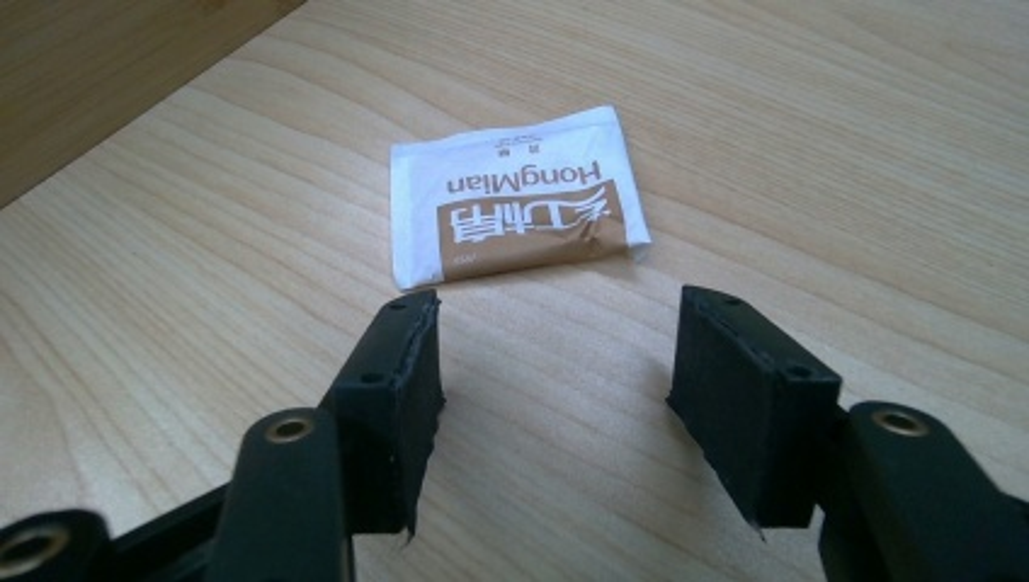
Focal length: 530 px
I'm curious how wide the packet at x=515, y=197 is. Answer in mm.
I'd say 59 mm.
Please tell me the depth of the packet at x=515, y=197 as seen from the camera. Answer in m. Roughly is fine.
Looks like 0.13 m.
